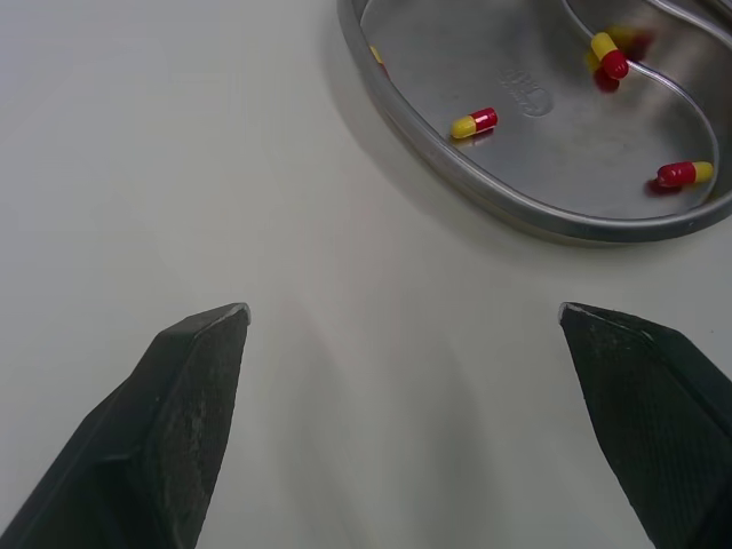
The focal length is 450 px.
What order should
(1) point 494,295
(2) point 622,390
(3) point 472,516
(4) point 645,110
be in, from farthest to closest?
(4) point 645,110
(1) point 494,295
(3) point 472,516
(2) point 622,390

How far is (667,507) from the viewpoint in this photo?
0.219 ft

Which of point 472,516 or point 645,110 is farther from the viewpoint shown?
point 645,110

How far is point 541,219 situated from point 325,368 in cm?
7.9

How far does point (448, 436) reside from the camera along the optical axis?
0.420 ft

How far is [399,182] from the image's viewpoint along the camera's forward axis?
0.160m

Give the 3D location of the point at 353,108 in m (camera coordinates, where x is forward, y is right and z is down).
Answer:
(0.175, -0.006, -0.064)

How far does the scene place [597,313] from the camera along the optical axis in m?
0.089

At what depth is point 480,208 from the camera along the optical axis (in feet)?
0.513

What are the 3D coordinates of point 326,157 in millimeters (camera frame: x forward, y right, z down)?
(165, -15, -42)

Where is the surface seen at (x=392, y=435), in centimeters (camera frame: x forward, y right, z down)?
(12.9, 0.7, 4.6)

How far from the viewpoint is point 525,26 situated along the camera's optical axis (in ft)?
0.616

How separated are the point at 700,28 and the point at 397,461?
0.609 feet

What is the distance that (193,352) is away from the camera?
7.0cm

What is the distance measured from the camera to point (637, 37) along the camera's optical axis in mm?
175

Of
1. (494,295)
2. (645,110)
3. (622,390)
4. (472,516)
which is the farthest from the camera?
(645,110)

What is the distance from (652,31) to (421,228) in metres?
0.121

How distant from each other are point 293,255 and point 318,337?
0.096 ft

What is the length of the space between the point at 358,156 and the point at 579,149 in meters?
0.081

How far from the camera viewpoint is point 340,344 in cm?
13.8

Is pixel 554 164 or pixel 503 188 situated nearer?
pixel 503 188

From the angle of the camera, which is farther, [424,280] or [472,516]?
[424,280]

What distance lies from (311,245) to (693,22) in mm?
162
